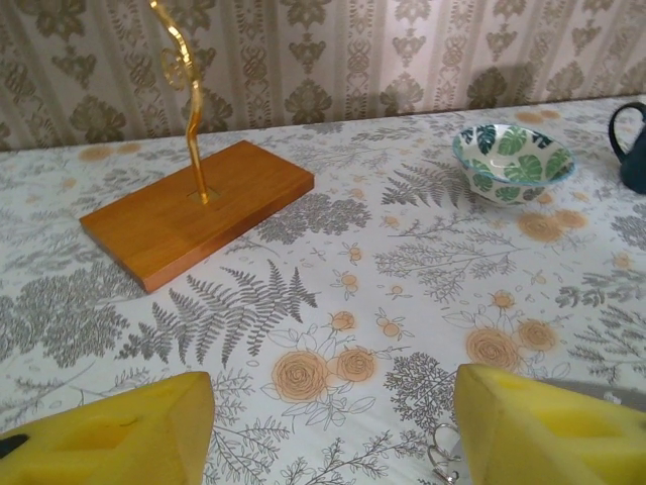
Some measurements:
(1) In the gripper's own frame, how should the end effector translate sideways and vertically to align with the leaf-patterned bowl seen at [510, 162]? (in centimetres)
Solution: right 21.3, then down 4.3
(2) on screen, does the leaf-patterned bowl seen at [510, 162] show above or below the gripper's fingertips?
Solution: above
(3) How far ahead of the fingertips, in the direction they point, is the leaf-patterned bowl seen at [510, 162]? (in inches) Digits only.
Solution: 15.2
